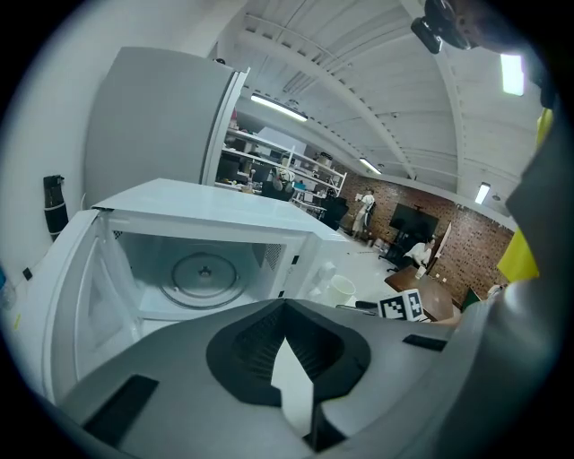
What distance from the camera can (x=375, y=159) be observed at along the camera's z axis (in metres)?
3.67

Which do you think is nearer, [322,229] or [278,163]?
[322,229]

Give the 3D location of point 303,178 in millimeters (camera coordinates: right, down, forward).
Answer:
(493, -1498, 3842)

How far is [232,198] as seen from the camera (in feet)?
1.02

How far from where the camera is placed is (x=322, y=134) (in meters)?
3.29

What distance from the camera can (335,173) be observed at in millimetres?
3618

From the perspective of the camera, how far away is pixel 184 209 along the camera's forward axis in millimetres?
168

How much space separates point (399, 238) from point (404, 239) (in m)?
0.16

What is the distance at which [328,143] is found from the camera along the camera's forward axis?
3691 millimetres

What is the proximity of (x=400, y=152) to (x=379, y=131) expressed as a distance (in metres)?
1.04

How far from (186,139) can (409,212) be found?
15.540 ft

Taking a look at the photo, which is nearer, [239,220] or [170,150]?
[239,220]

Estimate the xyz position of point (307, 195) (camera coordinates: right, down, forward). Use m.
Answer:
(0.527, -0.874, 3.437)

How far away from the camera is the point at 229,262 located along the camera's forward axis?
41.1 centimetres

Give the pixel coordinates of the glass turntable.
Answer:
(206,272)

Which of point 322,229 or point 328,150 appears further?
point 328,150

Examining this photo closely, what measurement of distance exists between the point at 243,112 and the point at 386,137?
10.929 ft

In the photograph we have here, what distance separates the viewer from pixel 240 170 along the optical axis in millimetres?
2931
